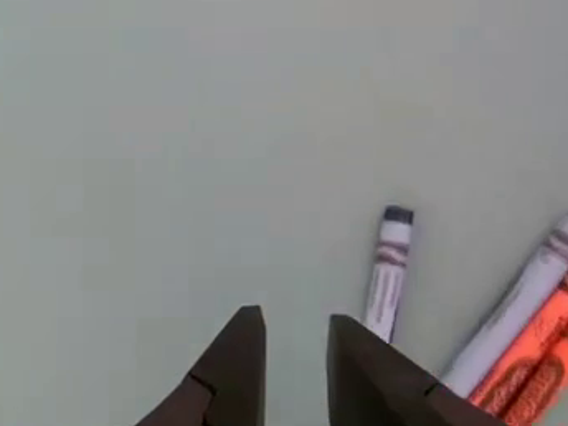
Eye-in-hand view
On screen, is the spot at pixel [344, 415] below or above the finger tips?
below

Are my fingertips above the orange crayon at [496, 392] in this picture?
yes

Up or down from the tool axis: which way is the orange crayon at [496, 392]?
down

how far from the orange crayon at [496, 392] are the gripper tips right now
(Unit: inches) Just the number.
3.2

